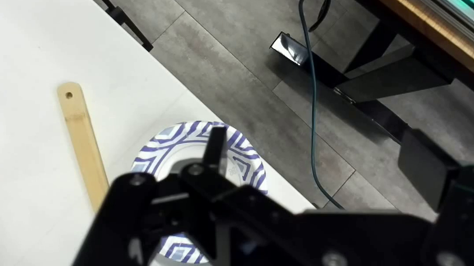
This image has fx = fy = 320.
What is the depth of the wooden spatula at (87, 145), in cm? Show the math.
Actual size ≈ 2.7 cm
Opposite edges: (73, 150), (97, 142)
Apparent size = √((97 − 73)² + (150 − 142)²) = 25 px
Depth = focal length × actual size / apparent size = 320 × 2.7 / 25 = 34.6 cm
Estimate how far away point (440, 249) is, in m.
0.072
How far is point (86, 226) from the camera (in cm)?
36.6
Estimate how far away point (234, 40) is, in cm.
127.0
